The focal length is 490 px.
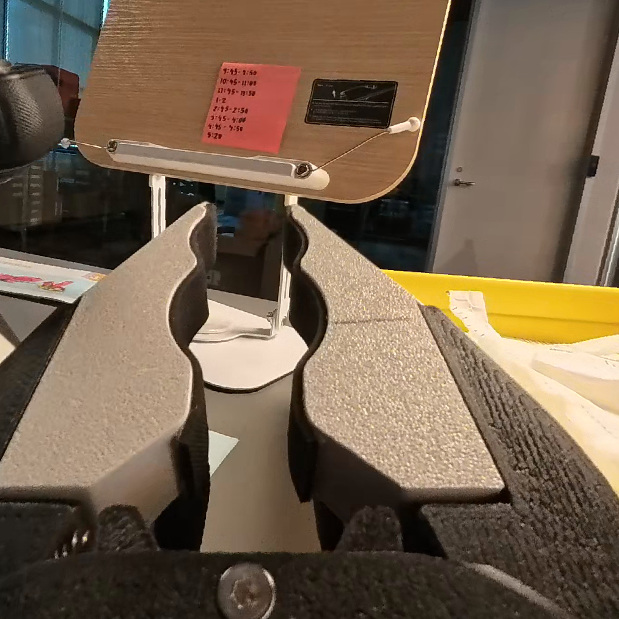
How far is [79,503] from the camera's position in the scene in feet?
0.207

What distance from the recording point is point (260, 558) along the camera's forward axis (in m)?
0.056

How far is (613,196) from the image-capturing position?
12.418ft

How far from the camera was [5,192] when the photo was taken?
3426 millimetres

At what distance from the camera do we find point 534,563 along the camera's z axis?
0.064 metres

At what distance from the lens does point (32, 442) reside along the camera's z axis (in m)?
0.068

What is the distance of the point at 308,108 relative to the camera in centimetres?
39.8

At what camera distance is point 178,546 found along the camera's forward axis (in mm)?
217

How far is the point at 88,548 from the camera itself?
6.4cm

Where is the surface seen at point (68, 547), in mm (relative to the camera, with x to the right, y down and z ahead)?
(-30, 28, 60)
